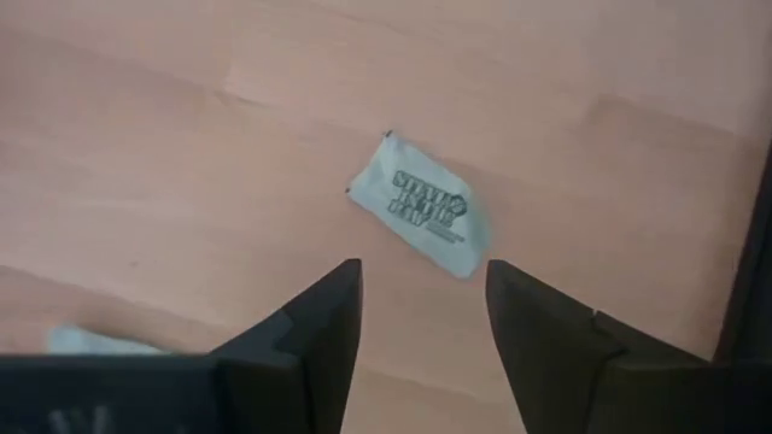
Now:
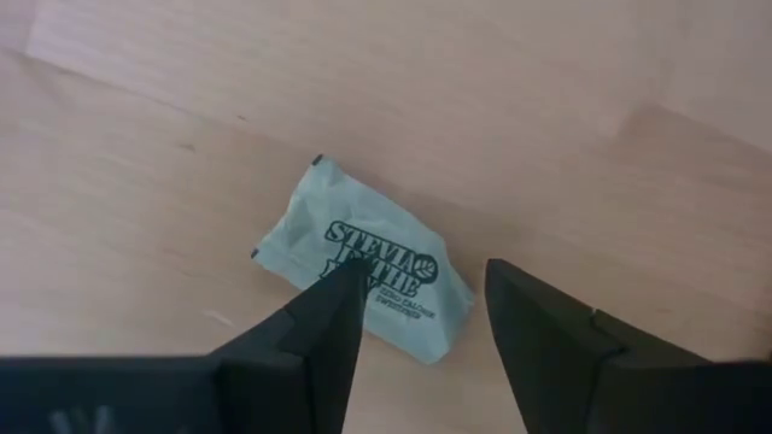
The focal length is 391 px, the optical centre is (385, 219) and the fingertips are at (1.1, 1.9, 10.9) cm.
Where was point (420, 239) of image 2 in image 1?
[454, 186]
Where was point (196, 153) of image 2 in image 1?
[312, 140]
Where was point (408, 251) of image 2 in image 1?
[446, 193]
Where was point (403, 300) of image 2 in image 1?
[443, 229]
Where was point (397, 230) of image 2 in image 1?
[438, 180]
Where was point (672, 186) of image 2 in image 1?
[630, 151]
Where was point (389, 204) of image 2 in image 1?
[432, 163]
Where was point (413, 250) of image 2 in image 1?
[449, 192]
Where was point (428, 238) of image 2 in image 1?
[459, 185]
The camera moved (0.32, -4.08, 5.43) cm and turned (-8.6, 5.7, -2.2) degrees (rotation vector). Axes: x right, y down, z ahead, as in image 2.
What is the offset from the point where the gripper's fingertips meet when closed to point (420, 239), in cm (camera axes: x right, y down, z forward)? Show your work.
Match in image 1: (454, 186)
Lens distortion: small
With the camera's turn undone = (454, 186) rotated by (8.6, -5.7, 2.2) degrees = (418, 128)
Shift in y = 128 - 239 = -111 px
Pixels from centre = 128 - 219 = -91 px
Depth = (focal length * move down - pixels from centre * move ahead) / shift = (391 * (-4.08) - (-91) * 5.43) / (-111) = (-1595.28 - (-494.13)) / (-111) = -1101.15 / (-111) = 9.9 cm
Right of the camera = (x - centre x) * depth / focal length = (420 - 385) * 9.9 / 391 = 0.9 cm
Down from the camera = (y - centre y) * depth / focal length = (239 - 219) * 9.9 / 391 = 0.5 cm
From the fingertips = (right, down, depth) - fingertips = (0.9, 0.5, 9.9) - (1.1, 1.9, 10.9) = (-0.2, -1.4, -1.0) cm
Between the fingers? maybe
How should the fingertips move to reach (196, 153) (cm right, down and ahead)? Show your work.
Match in image 1: (312, 140)
Lens distortion: small
With the camera's turn undone = (312, 140) rotated by (8.6, -5.7, 2.2) degrees = (271, 70)
Shift in y = 70 - 153 = -83 px
Pixels from centre = 70 - 219 = -149 px
Depth = (focal length * move down - pixels from centre * move ahead) / shift = (391 * (-4.08) - (-149) * 5.43) / (-83) = (-1595.28 - (-809.07)) / (-83) = -786.21 / (-83) = 9.5 cm
Right of the camera = (x - centre x) * depth / focal length = (196 - 385) * 9.5 / 391 = -4.6 cm
Down from the camera = (y - centre y) * depth / focal length = (153 - 219) * 9.5 / 391 = -1.6 cm
From the fingertips = (right, down, depth) - fingertips = (-4.6, -1.6, 9.5) - (1.1, 1.9, 10.9) = (-5.7, -3.5, -1.4) cm
Between the fingers? no
